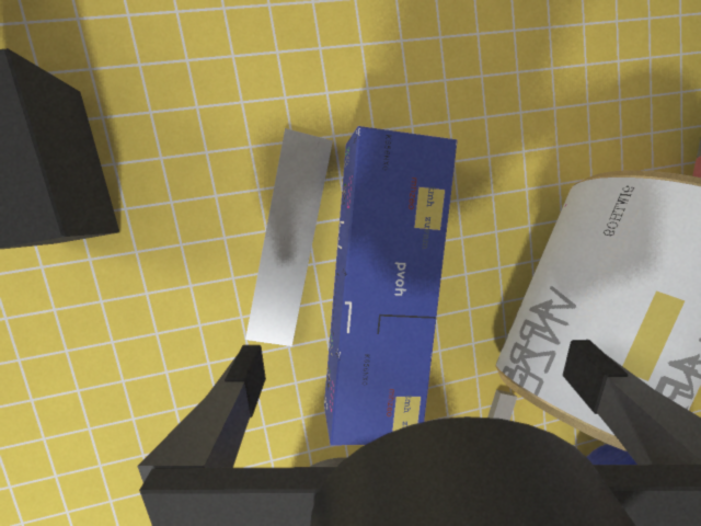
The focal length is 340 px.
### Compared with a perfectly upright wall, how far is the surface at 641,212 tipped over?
37 degrees

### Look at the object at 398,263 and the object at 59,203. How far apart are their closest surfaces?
10.3 cm

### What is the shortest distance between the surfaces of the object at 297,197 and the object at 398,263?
0.7 cm

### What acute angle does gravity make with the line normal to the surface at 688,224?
32 degrees

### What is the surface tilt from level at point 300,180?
0 degrees

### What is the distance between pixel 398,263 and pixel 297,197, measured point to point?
6.1 cm

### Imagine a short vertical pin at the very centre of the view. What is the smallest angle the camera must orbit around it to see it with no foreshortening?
78 degrees

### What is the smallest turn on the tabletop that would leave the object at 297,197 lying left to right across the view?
78 degrees

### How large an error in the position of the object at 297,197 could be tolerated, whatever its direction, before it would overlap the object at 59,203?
6.5 cm

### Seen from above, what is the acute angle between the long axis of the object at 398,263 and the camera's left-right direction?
85 degrees

